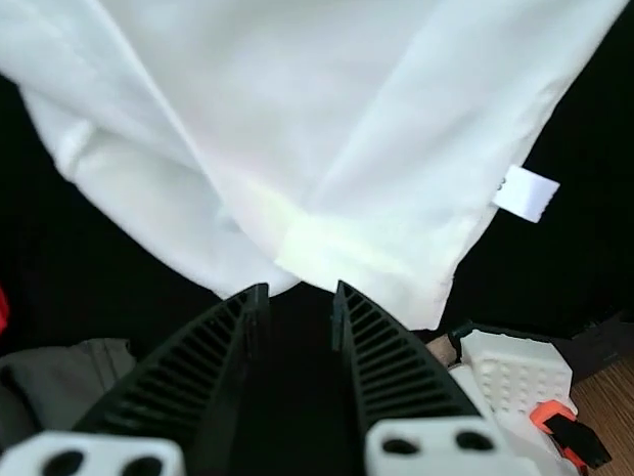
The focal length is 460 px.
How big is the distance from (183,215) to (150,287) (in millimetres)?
44

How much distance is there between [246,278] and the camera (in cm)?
22.0

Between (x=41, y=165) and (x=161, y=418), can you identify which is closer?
(x=161, y=418)

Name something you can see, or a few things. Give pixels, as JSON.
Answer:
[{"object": "small sewn label", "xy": [528, 191]}]

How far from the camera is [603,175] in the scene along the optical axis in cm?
20.2

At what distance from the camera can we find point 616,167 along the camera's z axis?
0.201 m

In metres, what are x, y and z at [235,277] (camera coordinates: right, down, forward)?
(-0.039, 0.019, 0.220)

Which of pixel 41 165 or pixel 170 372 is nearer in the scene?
pixel 170 372

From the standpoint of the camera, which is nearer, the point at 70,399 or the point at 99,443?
the point at 99,443

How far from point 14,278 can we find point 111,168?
0.085m

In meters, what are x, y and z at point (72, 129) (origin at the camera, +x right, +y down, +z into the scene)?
(-0.099, -0.044, 0.188)

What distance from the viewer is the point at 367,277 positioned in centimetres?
21.2

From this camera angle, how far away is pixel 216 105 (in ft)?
0.605

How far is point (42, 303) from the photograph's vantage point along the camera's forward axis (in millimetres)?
234

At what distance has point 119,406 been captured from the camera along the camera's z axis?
0.086m

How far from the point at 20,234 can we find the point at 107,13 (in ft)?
0.383

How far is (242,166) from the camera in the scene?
0.645ft
